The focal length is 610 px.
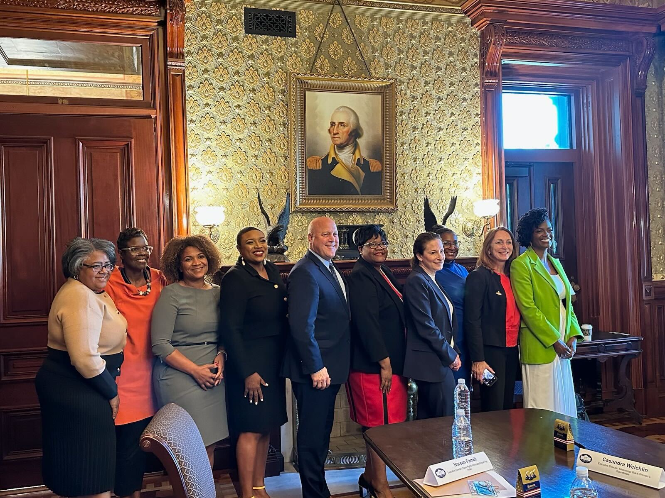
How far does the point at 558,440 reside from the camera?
2.30 meters

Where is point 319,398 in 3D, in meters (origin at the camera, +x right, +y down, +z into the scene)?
(-0.07, 0.85, 3.47)

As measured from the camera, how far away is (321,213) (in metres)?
5.01

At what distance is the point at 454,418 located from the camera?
277 cm

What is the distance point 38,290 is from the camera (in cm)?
435

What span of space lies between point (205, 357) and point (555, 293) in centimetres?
229

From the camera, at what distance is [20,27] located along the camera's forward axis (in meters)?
4.38

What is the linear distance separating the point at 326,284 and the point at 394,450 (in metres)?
1.32

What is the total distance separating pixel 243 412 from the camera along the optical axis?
341 centimetres

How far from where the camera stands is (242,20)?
4840 mm

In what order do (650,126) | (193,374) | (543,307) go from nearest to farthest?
(193,374)
(543,307)
(650,126)

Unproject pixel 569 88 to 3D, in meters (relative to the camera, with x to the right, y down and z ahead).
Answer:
(2.33, -1.58, 5.98)

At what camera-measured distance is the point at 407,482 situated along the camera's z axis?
2025 millimetres

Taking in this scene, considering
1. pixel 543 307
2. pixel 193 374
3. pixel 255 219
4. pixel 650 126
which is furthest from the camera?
pixel 650 126

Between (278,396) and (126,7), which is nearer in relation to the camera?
(278,396)

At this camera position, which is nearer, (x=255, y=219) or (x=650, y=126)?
(x=255, y=219)

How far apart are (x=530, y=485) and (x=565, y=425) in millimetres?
568

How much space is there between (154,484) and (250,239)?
6.49 ft

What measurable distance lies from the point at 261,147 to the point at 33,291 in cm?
199

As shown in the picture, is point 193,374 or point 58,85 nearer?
point 193,374

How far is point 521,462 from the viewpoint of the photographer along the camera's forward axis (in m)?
2.15

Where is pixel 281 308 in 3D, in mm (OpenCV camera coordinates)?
(-292, 344, 3494)

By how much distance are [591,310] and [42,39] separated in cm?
534
